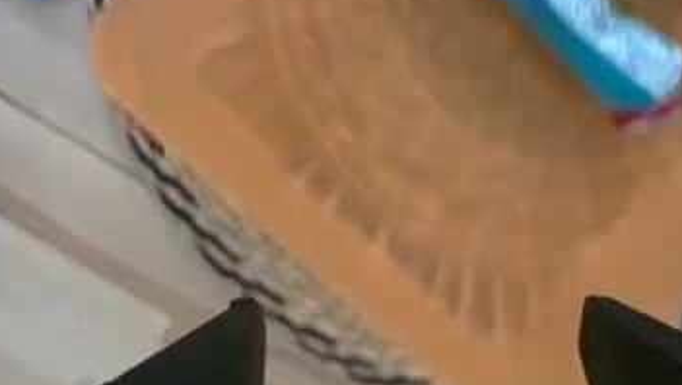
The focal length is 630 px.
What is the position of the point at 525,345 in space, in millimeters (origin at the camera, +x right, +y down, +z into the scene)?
(77, 63, 256)

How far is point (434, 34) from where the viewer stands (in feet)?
0.808

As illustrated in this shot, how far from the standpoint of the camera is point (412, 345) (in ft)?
0.850

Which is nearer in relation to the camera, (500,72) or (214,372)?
(214,372)

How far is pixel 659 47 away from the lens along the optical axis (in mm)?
214

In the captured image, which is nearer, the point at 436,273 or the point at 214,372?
the point at 214,372

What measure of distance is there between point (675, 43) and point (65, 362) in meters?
0.283

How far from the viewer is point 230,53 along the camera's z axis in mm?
252

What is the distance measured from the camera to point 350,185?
0.835 feet

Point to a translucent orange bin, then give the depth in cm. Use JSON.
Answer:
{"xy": [403, 170], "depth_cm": 25.3}

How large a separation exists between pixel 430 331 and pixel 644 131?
0.117 metres

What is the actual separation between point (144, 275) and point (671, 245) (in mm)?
217

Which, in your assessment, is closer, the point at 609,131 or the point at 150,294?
the point at 609,131

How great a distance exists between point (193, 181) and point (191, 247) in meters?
0.028

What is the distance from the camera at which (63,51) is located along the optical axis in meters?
0.261

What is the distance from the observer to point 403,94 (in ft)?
0.818

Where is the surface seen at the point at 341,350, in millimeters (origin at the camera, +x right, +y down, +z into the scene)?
(0, 66, 261)

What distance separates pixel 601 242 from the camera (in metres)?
0.250
